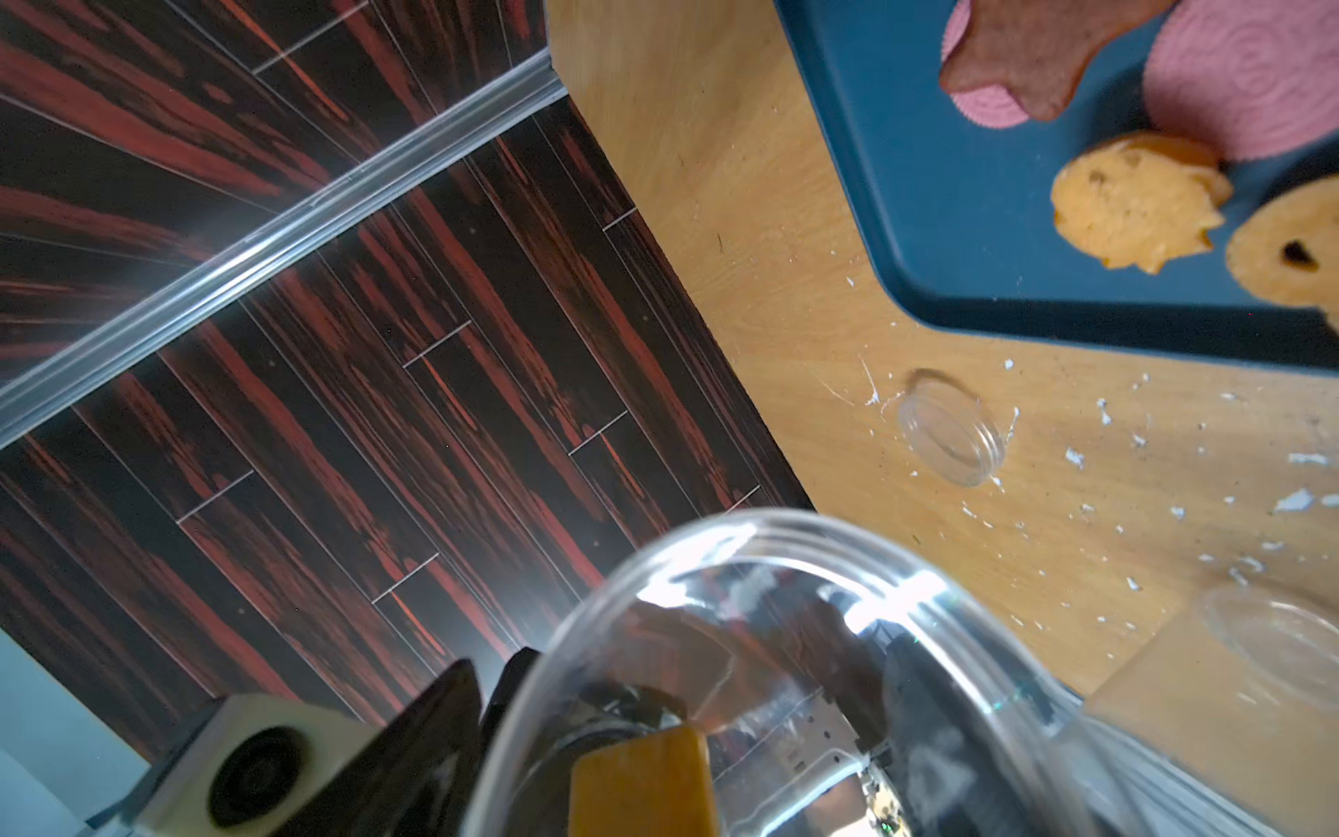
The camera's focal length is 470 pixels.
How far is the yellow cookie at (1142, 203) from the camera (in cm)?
13.3
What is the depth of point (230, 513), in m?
0.635
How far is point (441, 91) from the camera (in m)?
0.562
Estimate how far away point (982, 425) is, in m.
0.270
